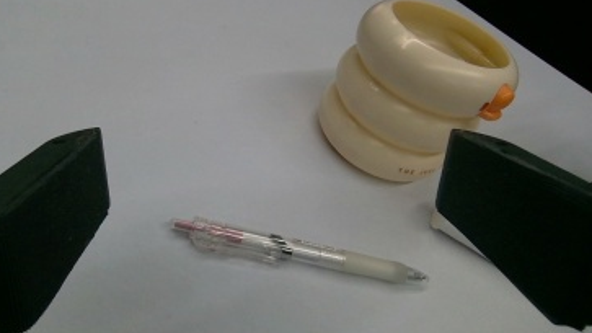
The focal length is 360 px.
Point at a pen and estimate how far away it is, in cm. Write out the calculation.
Pixel: (296, 247)
Endpoints: (170, 228), (418, 284)
Apparent size = √((418 − 170)² + (284 − 228)²) = 254 px
Physical size ≈ 14.8 cm
Distance = focal length × physical size / apparent size = 360 × 14.8 / 254 = 21.0 cm
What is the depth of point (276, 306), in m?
0.177
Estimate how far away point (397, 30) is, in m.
0.206
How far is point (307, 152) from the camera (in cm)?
26.0
